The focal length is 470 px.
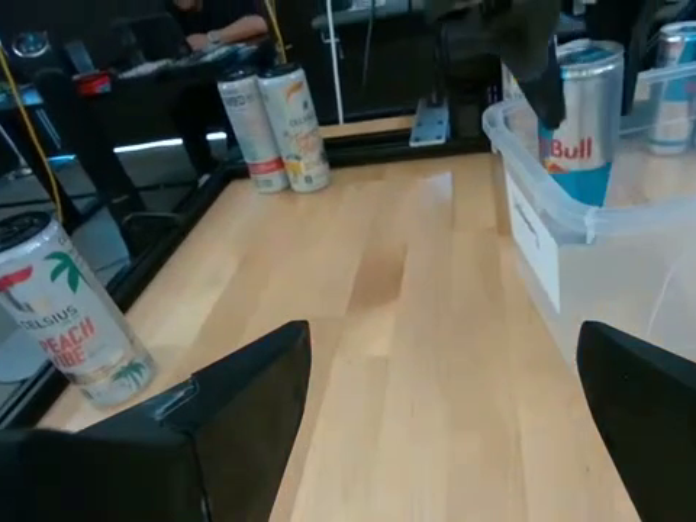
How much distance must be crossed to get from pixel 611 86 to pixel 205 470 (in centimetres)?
30.6

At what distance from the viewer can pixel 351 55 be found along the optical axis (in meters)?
0.946

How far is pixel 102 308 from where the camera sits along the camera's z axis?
366mm

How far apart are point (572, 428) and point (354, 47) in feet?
2.782

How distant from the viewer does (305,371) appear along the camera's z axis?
4.02 inches

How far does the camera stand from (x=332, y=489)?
0.970 feet

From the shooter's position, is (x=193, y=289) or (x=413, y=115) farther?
(x=413, y=115)

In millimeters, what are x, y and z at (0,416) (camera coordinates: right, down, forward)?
(-271, 122, 388)

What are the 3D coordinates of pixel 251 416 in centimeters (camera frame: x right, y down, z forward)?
(-1.5, 2.5, 7.7)

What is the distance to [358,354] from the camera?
1.257 feet

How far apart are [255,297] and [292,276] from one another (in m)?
0.043

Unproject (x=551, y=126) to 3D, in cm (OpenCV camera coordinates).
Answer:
(13.1, -8.6, 29.1)

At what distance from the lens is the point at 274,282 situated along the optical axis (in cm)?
49.1

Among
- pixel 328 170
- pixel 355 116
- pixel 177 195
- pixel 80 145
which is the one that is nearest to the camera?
pixel 328 170

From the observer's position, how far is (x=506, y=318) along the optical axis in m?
0.375

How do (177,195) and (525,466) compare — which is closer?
(525,466)

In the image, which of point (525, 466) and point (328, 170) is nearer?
point (525, 466)

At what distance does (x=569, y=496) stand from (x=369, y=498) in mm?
118

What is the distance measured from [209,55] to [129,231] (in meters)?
1.549

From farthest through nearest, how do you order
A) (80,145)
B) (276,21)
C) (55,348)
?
(276,21) → (80,145) → (55,348)

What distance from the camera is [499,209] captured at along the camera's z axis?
0.506m

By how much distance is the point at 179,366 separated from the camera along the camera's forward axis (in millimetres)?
421

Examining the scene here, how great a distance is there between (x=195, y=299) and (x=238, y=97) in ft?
0.829
